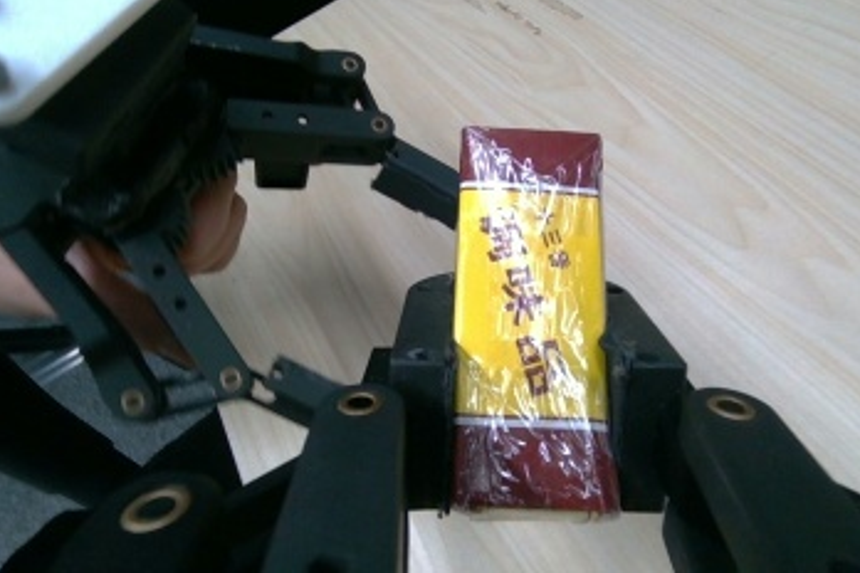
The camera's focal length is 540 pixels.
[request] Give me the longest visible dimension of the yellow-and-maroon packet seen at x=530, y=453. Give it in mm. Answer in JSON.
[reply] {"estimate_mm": 62}
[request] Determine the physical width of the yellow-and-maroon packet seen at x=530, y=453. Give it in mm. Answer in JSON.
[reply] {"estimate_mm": 23}
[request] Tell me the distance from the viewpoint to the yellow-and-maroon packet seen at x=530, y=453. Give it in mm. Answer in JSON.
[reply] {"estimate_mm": 78}
